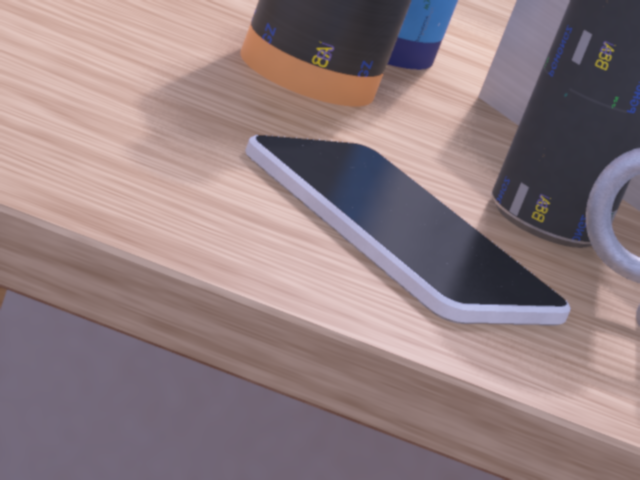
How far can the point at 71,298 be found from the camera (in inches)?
32.78

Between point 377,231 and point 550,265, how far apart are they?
0.10 m

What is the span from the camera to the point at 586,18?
3.178ft

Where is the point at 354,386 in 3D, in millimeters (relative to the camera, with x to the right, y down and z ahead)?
(12, 52, 830)

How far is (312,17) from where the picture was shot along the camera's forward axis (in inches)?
41.45

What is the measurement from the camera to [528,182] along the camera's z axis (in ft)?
3.25

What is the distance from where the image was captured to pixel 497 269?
3.013 ft

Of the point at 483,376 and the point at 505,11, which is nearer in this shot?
the point at 483,376

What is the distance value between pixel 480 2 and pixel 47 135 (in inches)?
19.32

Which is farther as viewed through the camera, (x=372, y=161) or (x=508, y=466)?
(x=372, y=161)

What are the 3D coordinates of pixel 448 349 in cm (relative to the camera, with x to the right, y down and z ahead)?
(4.6, 4.0, 84.8)

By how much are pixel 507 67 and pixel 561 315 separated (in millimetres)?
269

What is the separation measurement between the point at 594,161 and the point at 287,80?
0.16 meters

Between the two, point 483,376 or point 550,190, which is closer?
point 483,376

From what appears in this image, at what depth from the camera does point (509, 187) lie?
99.9cm

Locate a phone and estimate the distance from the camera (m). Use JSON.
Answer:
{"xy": [408, 232], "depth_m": 0.921}

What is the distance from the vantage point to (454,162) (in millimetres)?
1052

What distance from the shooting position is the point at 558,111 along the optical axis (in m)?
0.98
